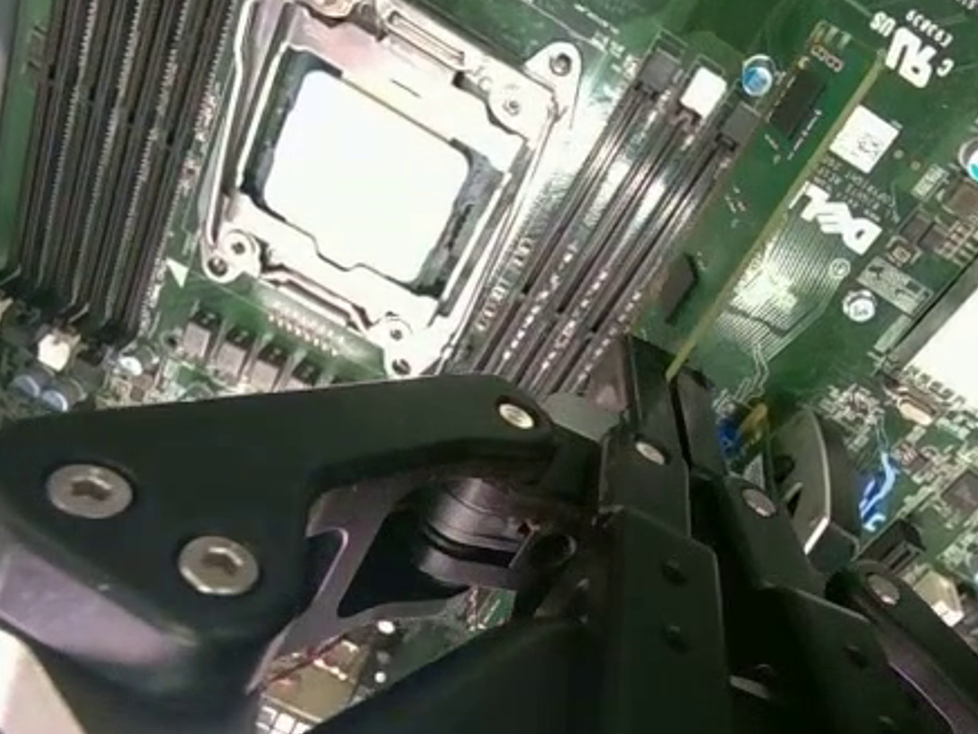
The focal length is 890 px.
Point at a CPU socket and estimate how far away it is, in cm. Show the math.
Location: (377, 153)
Opposite edges: (230, 94), (519, 228)
Apparent span = sqrt((519 - 230)**2 + (228 - 94)**2) = 319 px
True span ~ 7.5 cm
Depth = focal length * true span / apparent span = 890 * 7.5 / 319 = 20.9 cm
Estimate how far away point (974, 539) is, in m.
0.259
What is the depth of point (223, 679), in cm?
6.9
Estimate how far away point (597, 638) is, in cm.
8.2
